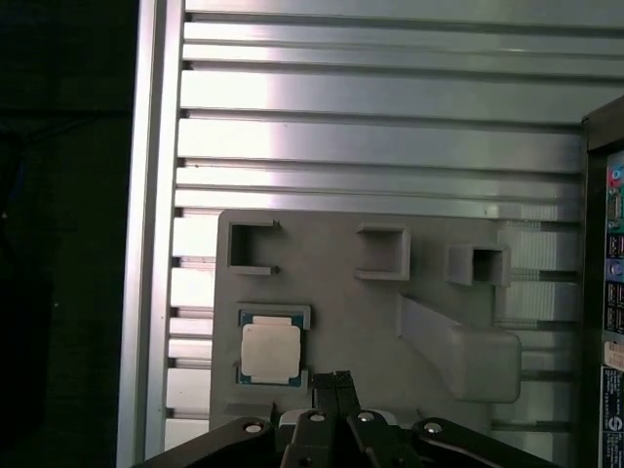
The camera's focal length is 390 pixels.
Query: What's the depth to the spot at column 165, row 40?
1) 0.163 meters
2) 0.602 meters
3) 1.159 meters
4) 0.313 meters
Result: 4
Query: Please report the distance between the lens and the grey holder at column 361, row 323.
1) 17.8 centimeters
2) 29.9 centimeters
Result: 2
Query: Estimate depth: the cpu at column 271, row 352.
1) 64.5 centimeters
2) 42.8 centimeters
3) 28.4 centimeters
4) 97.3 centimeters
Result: 3
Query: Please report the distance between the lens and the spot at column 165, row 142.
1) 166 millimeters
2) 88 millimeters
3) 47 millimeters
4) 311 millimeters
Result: 4
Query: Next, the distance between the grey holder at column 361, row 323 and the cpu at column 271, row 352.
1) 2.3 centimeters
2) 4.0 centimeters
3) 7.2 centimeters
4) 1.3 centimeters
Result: 3
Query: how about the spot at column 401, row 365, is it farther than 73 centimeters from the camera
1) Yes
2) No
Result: 2
